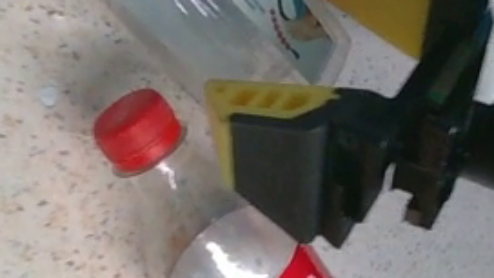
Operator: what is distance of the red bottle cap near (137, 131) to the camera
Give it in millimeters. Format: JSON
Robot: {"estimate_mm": 249}
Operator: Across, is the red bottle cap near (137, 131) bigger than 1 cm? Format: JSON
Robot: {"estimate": true}
